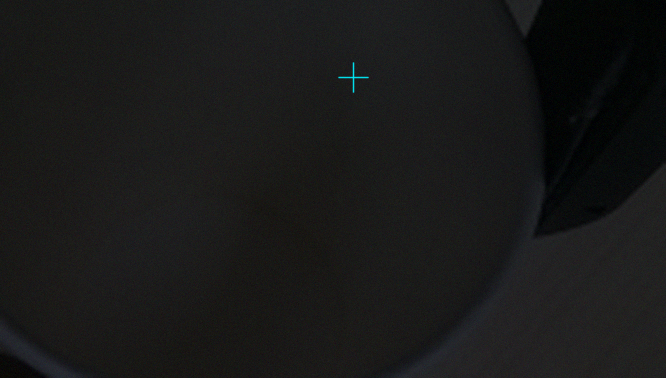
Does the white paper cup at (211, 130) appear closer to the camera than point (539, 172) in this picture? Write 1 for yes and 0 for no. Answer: 0
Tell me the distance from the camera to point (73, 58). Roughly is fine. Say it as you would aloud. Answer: Ten centimetres.
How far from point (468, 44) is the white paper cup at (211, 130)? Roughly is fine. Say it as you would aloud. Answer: Five centimetres.
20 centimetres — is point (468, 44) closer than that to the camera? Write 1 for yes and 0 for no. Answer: 1
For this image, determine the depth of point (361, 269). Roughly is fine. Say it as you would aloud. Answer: Twelve centimetres.
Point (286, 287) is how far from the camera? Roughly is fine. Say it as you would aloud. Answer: Fourteen centimetres.
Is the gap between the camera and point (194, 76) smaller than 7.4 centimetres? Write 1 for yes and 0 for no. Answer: 0
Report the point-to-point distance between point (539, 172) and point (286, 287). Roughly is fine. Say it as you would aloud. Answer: Six centimetres.
